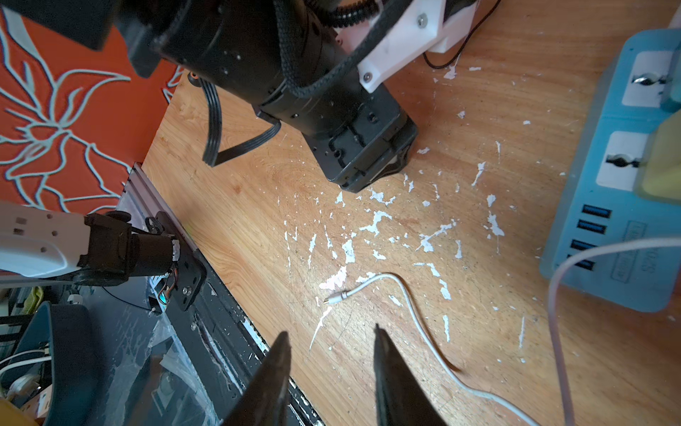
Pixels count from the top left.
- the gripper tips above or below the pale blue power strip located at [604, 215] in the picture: below
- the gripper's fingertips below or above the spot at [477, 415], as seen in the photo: above
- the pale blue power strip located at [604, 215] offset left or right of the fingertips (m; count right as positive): 0.165
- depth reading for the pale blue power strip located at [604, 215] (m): 0.146
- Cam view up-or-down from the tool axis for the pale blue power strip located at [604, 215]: up
